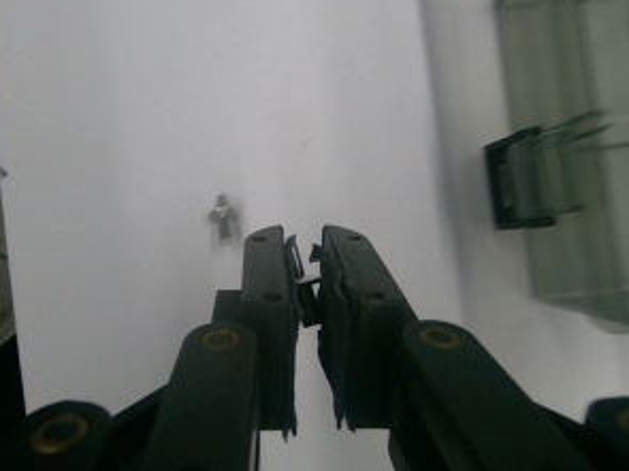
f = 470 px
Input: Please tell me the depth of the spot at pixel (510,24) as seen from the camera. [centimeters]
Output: 15.6 cm from the camera.
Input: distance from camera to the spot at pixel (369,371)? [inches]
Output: Looks like 3.0 in.
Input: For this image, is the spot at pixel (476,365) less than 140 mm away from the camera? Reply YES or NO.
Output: YES
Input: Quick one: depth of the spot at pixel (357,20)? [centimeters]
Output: About 15.4 cm from the camera.
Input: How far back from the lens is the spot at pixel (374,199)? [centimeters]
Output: Close to 15.4 cm.
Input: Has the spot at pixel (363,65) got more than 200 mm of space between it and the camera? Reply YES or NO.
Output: NO
